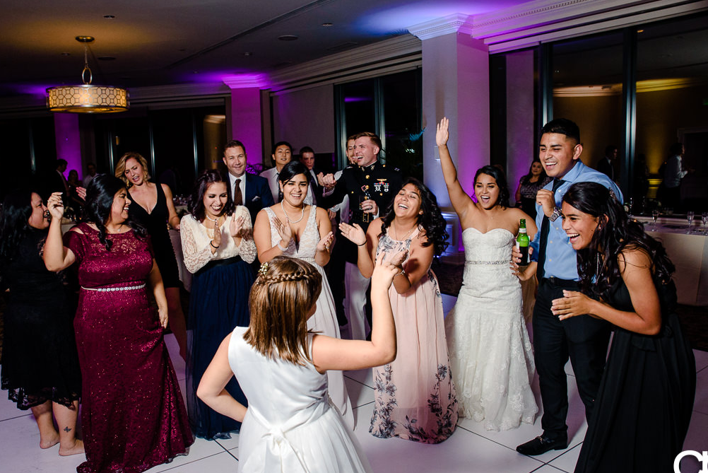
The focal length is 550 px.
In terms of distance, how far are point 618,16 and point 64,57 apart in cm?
859

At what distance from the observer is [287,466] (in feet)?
5.11

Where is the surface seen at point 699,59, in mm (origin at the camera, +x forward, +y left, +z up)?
(8443, -5085, 2610)

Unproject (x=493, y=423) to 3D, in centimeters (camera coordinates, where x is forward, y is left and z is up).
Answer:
(321, -80, -108)

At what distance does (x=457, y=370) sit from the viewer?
3.32 m

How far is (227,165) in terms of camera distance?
451 cm

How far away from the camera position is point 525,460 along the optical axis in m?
2.88

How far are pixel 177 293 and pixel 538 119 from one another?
231 inches

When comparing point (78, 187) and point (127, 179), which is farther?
point (127, 179)

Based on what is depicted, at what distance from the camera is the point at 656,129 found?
7822 millimetres

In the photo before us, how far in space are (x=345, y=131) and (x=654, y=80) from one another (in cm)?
552

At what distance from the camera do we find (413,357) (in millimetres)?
3079

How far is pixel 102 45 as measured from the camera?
864 cm

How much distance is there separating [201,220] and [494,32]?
20.6 feet

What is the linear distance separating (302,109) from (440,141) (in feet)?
29.7

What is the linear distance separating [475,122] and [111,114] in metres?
10.5

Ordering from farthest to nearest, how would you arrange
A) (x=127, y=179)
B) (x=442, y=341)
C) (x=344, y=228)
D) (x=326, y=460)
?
1. (x=127, y=179)
2. (x=442, y=341)
3. (x=344, y=228)
4. (x=326, y=460)

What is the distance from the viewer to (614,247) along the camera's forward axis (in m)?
2.07

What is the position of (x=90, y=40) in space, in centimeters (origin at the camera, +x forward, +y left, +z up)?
(821, 397, 295)

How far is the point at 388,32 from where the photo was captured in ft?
28.6

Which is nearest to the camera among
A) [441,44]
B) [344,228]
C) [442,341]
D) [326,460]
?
[326,460]

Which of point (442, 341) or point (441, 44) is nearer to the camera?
point (442, 341)

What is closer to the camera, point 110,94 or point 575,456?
point 575,456
